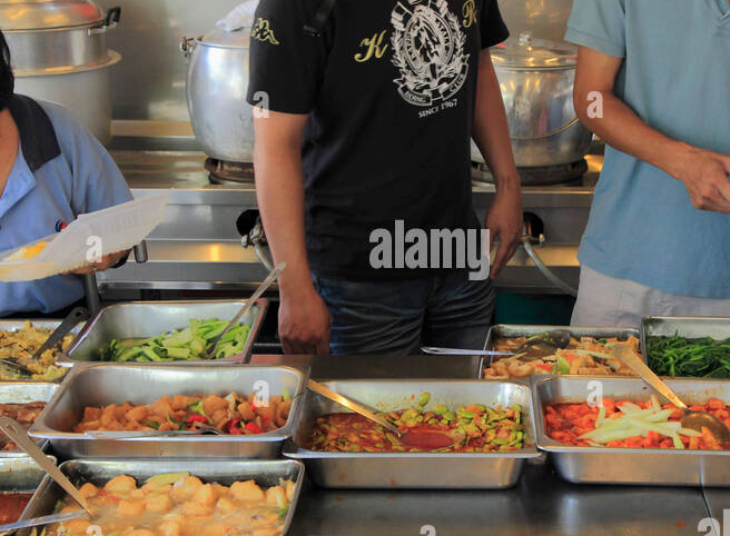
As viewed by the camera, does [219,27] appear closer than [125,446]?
No

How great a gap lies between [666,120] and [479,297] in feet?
2.16

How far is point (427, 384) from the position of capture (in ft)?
7.20

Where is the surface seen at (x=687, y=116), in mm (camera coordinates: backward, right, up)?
(-2723, 798, 376)

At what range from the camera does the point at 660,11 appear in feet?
8.86

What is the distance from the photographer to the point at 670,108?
2.74 m

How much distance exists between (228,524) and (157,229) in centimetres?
213

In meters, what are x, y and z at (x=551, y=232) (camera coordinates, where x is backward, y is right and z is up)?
(-3.70, 0.63, 0.12)

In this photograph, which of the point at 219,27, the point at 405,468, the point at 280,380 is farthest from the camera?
the point at 219,27

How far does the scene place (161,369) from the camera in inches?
89.5

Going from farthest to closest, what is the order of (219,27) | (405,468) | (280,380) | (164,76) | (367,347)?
1. (164,76)
2. (219,27)
3. (367,347)
4. (280,380)
5. (405,468)

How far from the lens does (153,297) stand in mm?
3999

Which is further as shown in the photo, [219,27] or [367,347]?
[219,27]

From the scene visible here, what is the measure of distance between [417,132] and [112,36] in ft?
6.59

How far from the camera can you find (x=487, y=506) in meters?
1.87

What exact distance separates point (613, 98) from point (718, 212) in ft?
1.27

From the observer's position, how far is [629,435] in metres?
1.98

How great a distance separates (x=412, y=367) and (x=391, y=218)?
51cm

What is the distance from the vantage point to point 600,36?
2740 millimetres

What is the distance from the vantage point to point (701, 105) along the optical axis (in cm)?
271

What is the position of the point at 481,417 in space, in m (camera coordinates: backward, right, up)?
(-2.12, 0.22, -0.29)

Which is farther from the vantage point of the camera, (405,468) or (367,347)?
(367,347)

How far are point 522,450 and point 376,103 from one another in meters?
1.07
